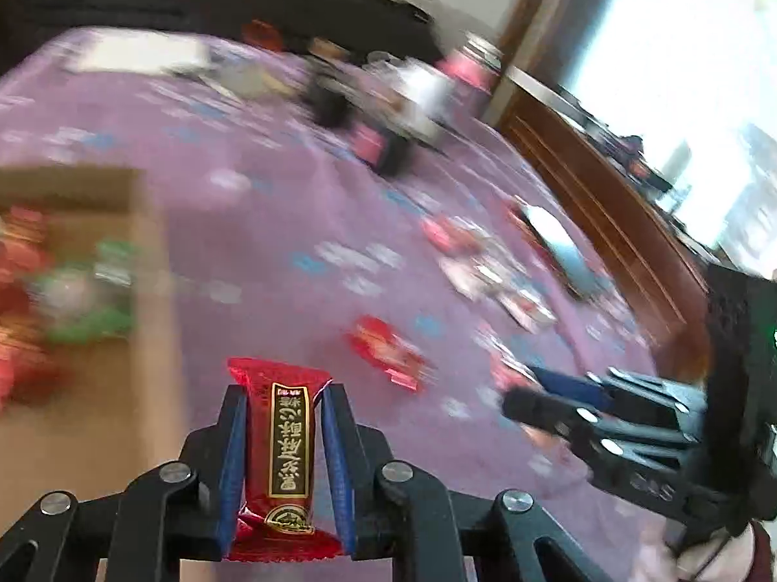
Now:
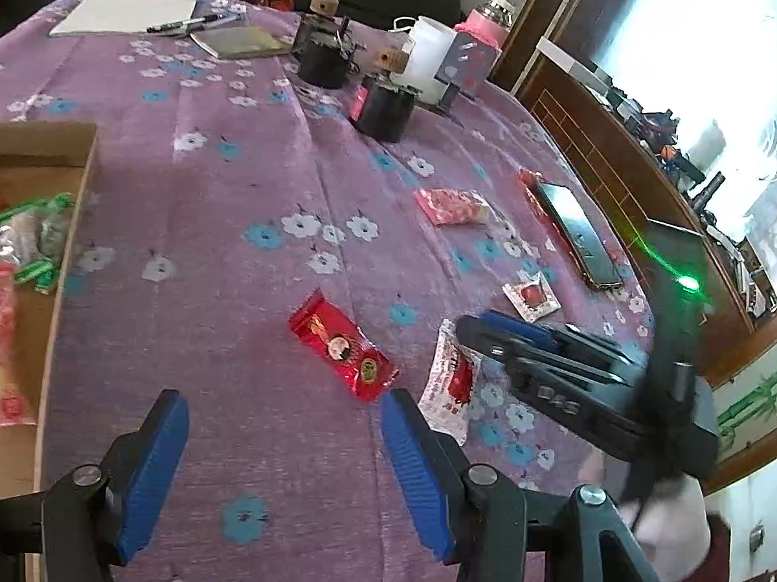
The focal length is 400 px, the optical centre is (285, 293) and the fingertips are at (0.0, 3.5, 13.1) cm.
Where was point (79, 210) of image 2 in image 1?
[140, 250]
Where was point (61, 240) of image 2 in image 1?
[126, 283]
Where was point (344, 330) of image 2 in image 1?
[390, 340]
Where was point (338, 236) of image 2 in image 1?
[368, 262]
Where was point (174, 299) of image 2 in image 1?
[241, 319]
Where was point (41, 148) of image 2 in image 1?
[94, 185]
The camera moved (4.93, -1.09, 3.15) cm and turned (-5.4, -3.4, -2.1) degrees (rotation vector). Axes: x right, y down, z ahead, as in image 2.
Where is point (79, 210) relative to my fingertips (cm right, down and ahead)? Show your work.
In image 1: (140, 250)
Lens distortion: too large to triangulate
Depth by eye ~ 19.6 cm
Right of the camera ~ -11.3 cm
Down from the camera ~ -4.6 cm
Offset = (right, down, depth) - fingertips = (-11.3, -4.6, 19.6) - (0.0, 3.5, 13.1) = (-11.3, -8.1, 6.5) cm
Between the fingers? no
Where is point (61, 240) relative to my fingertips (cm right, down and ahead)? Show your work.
In image 1: (126, 283)
Lens distortion: too large to triangulate
Depth by eye ~ 20.0 cm
Right of the camera ~ -12.6 cm
Down from the camera ~ -3.0 cm
Offset = (right, down, depth) - fingertips = (-12.6, -3.0, 20.0) - (0.0, 3.5, 13.1) = (-12.6, -6.5, 6.9) cm
Between the fingers? no
